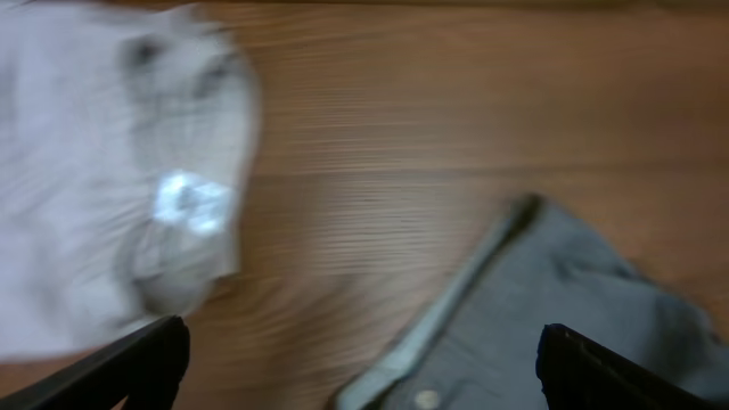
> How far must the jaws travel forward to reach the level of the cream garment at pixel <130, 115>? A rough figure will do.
19 centimetres
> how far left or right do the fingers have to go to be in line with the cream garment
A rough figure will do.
left by 17 centimetres
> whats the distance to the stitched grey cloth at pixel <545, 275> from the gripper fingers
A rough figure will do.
29 centimetres
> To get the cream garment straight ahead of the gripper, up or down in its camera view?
up
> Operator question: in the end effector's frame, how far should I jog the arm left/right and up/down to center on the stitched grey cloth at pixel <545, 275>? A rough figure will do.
right by 16 centimetres and down by 13 centimetres
